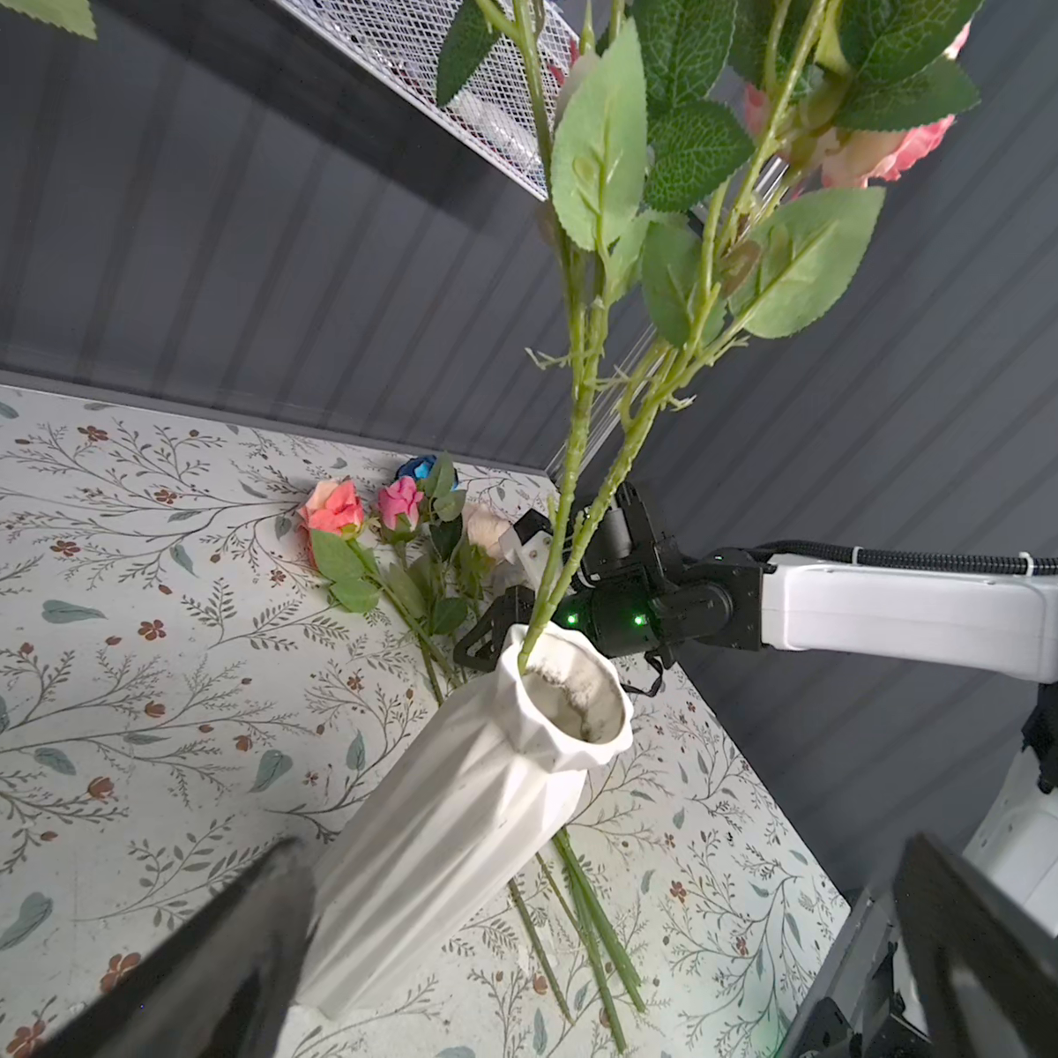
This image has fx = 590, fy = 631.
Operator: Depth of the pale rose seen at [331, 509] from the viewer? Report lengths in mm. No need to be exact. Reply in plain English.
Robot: About 544 millimeters from the camera.
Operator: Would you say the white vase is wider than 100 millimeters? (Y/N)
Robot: N
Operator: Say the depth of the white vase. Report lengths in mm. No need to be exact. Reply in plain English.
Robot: That's 253 millimeters.
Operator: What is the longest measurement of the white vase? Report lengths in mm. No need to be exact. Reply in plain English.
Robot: 246 millimeters or so.
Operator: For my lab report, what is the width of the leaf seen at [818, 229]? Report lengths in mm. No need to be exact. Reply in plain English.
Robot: About 36 millimeters, judging by the image.
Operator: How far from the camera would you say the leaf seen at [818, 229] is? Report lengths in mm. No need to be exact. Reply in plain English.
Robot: It's about 187 millimeters away.
